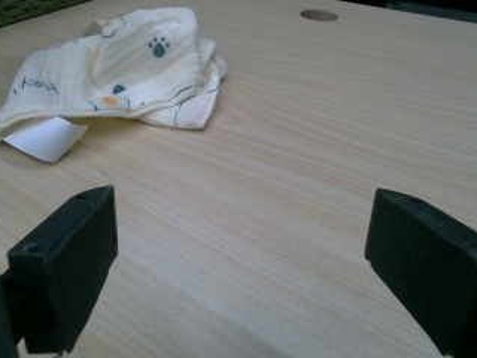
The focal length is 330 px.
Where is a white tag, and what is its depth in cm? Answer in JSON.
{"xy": [43, 137], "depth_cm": 20.7}
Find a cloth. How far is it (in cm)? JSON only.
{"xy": [140, 70], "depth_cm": 25.5}
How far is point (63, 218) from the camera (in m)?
0.076
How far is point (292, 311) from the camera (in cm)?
13.9
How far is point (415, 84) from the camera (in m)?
0.286
